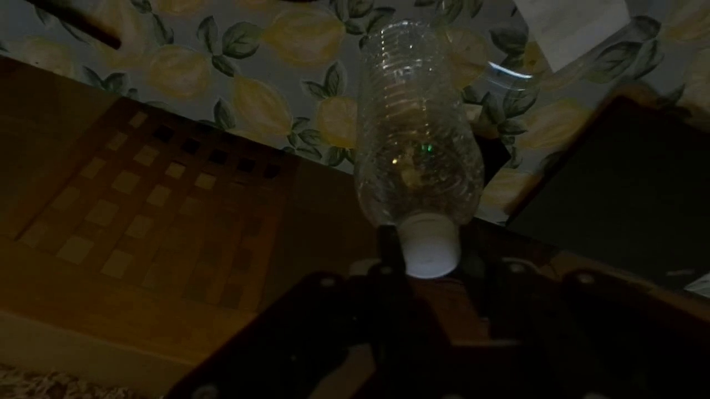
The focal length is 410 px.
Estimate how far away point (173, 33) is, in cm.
46.4
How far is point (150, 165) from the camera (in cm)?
71.5
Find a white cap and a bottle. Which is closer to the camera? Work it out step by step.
White cap: at (427, 231), depth ≈ 16.1 cm
Bottle: at (417, 157), depth ≈ 18.4 cm
Comparison: 16.1 < 18.4
Closer to the camera: white cap
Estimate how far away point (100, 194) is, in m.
0.65
